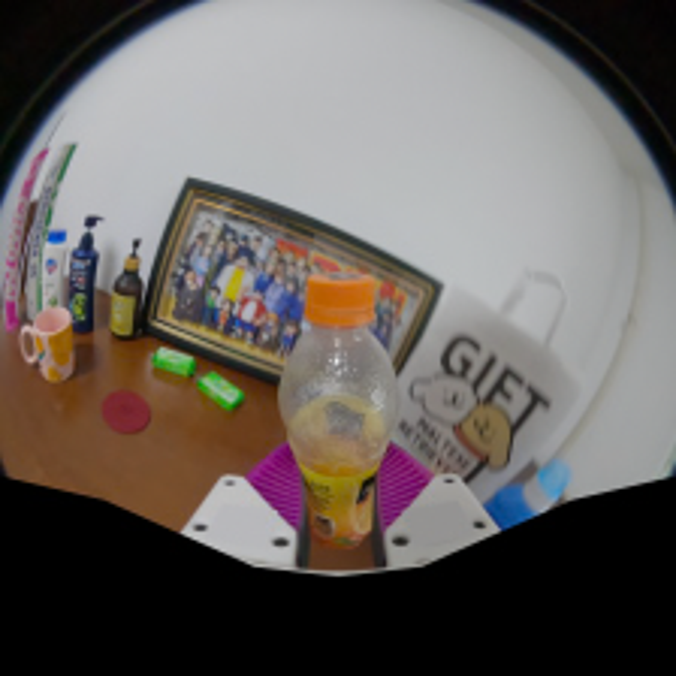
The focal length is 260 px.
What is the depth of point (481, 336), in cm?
40.6
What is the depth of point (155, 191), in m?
0.451
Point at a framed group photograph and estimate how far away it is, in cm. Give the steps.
Location: (230, 270)
Edge pixels: (260, 374), (317, 221)
Span in pixels = √((317 − 260)² + (374 − 221)²) = 163 px
Real span ≈ 33.5 cm
Distance from the camera = focal length × real span ÷ span in pixels = 260 × 33.5 ÷ 163 = 53.4 cm
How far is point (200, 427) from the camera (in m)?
0.363
